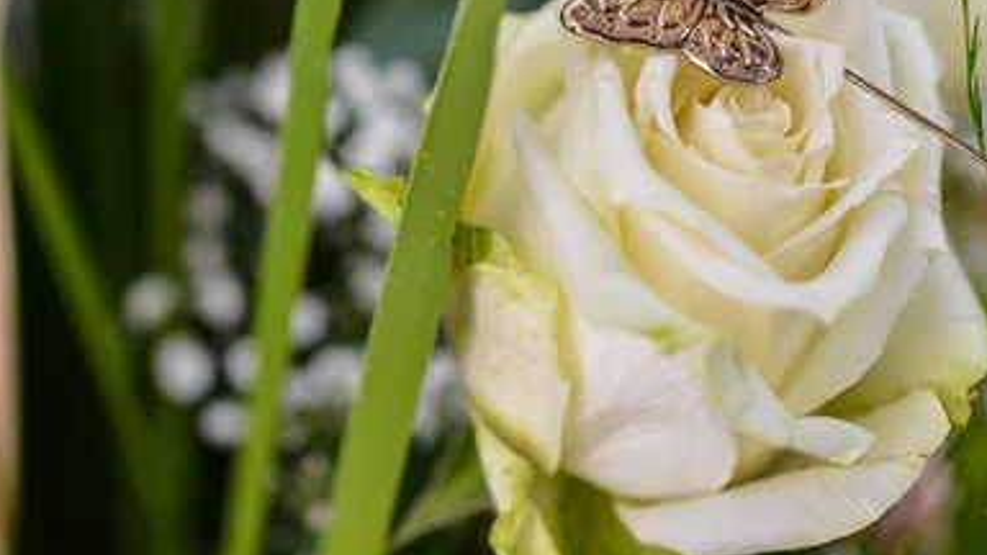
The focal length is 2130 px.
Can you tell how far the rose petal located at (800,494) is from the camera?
The rose petal located at (800,494) sits 8.4 inches from the camera.

